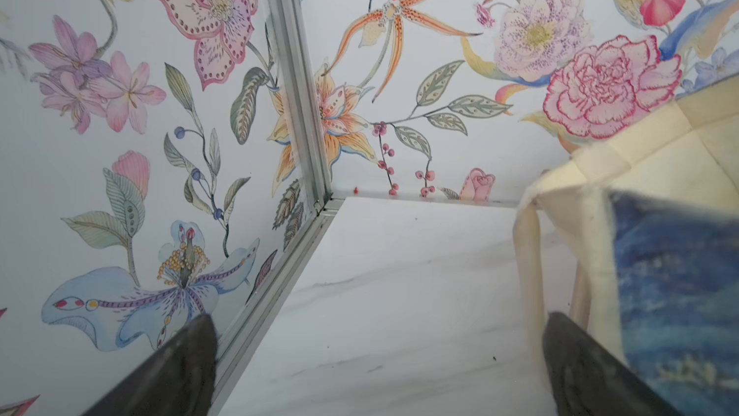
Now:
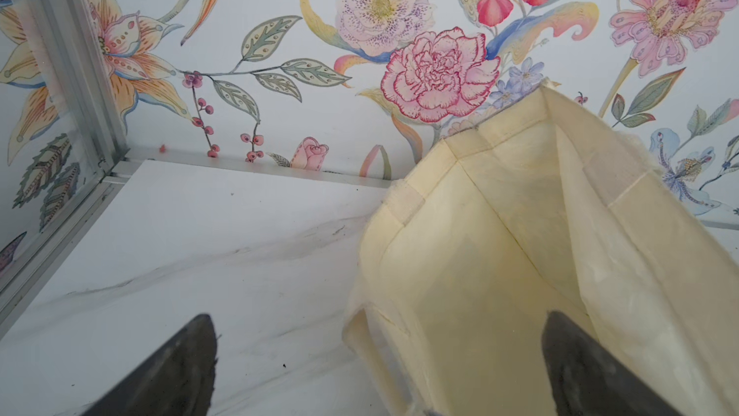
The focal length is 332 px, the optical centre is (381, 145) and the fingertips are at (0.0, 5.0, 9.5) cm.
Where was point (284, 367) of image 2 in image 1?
[495, 359]
